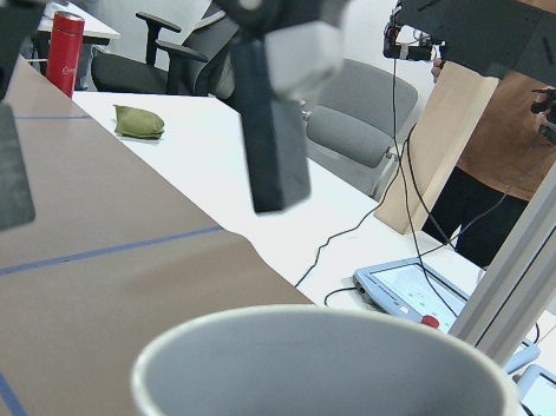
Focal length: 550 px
depth of the spot at pixel (x=231, y=192)
Round it. Spell it out.
Answer: One hundred twenty-two centimetres
Quick one: depth of the spot at pixel (x=508, y=251)? Round it. Spell it out.
Answer: Fifty-four centimetres
Is the spot at pixel (x=476, y=304) farther from the camera than the spot at pixel (x=230, y=127), or is it the other way around?
Answer: The spot at pixel (x=230, y=127)
Give me the range from the camera to the spot at pixel (x=444, y=91). Round it. Spell it out.
Answer: One hundred twenty-two centimetres
Guess how far the spot at pixel (x=106, y=341) is from the lens. Round it. Spell it out.
Answer: Fifty-five centimetres
What's the z-distance of the spot at pixel (x=129, y=410) from the camera? Round it. Spell it out.
Answer: Forty-nine centimetres
